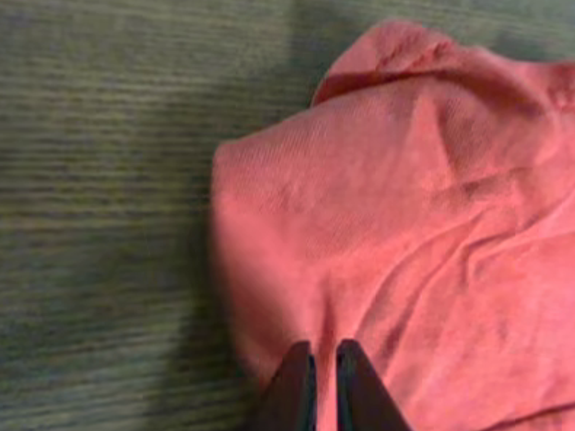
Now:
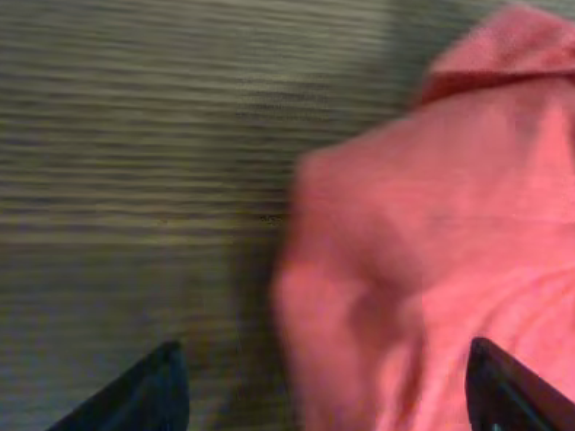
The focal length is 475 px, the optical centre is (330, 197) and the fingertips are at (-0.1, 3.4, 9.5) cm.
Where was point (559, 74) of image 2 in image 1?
[427, 73]
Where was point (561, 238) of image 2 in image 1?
[435, 203]
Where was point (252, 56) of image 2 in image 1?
[173, 62]
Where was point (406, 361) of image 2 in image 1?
[320, 324]
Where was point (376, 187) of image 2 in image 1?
[281, 167]
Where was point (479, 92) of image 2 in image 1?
[365, 89]
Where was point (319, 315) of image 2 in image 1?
[243, 282]
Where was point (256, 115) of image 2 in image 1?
[178, 113]
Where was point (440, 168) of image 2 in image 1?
[333, 149]
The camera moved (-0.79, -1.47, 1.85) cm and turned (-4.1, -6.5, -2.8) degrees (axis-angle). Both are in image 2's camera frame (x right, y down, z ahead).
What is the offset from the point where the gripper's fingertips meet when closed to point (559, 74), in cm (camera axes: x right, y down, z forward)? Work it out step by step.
In image 1: (427, 73)
Lens distortion: small
Corrected for the turn = (427, 73) rotated by (4.1, 6.5, 2.8) degrees = (495, 38)
Shift in x = 495 - 559 = -64 px
Pixels from centre = 495 - 330 = 165 px
Depth = (focal length * move right - pixels from centre * move ahead) / shift = (475 * (-0.79) - 165 * 1.85) / (-64) = (-375.25 - 305.25) / (-64) = -680.5 / (-64) = 10.6 cm
Right of the camera = (x - centre x) * depth / focal length = (559 - 330) * 10.6 / 475 = 5.1 cm
Down from the camera = (y - centre y) * depth / focal length = (74 - 197) * 10.6 / 475 = -2.7 cm
From the fingertips = (right, down, depth) - fingertips = (5.1, -2.7, 10.6) - (-0.1, 3.4, 9.5) = (5.2, -6.1, 1.1) cm
Between the fingers? no
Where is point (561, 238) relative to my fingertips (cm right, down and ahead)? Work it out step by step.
In image 1: (435, 203)
Lens distortion: small
Corrected for the turn = (435, 203) rotated by (4.1, 6.5, 2.8) degrees = (494, 175)
Shift in x = 494 - 561 = -67 px
Pixels from centre = 494 - 330 = 164 px
Depth = (focal length * move right - pixels from centre * move ahead) / shift = (475 * (-0.79) - 164 * 1.85) / (-67) = (-375.25 - 303.4) / (-67) = -678.65 / (-67) = 10.1 cm
Right of the camera = (x - centre x) * depth / focal length = (561 - 330) * 10.1 / 475 = 4.9 cm
Down from the camera = (y - centre y) * depth / focal length = (238 - 197) * 10.1 / 475 = 0.9 cm
From the fingertips = (right, down, depth) - fingertips = (4.9, 0.9, 10.1) - (-0.1, 3.4, 9.5) = (5.0, -2.5, 0.6) cm
Between the fingers? no
